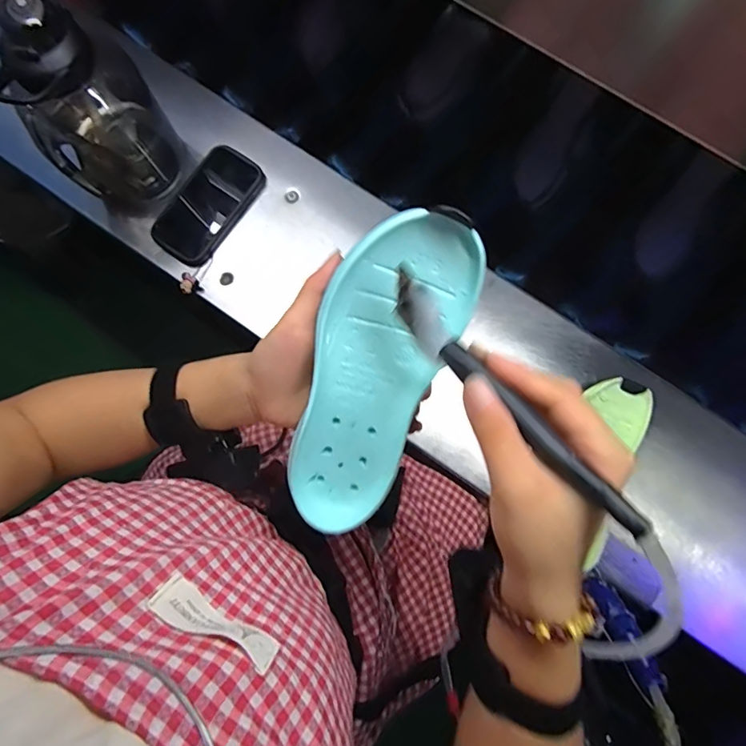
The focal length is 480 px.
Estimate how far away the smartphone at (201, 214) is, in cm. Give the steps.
Edge pixels: (247, 157), (172, 256)
Physical size across the view: about 16.2 cm
Size in the image = sqrt((247 - 172)^2 + (256 - 157)^2) = 124 px
Distance from the camera = focal length * physical size / size in the image = 480 * 16.2 / 124 = 62.7 cm
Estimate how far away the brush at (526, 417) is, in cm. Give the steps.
Edge pixels: (397, 288), (637, 539)
Physical size across the view: about 16.7 cm
Size in the image = sqrt((637 - 397)^2 + (539 - 288)^2) = 347 px
Distance from the camera = focal length * physical size / size in the image = 480 * 16.7 / 347 = 23.1 cm
